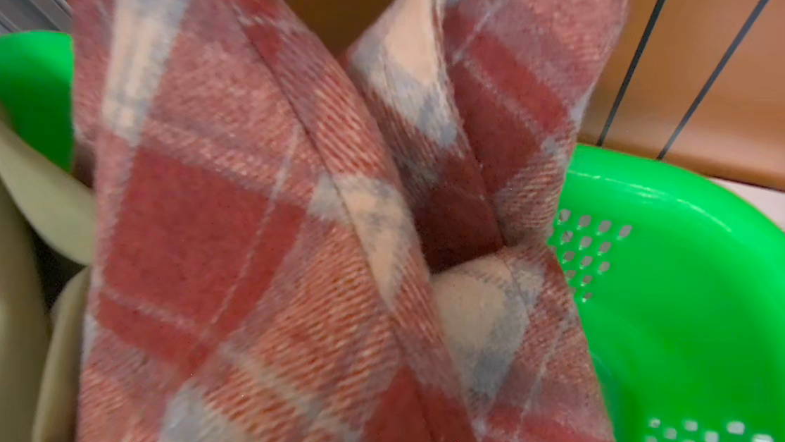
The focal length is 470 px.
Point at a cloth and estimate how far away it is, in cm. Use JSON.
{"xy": [342, 400], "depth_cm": 10.1}
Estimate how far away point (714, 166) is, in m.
0.271
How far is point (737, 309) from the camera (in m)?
0.153
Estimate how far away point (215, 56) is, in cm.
12.1
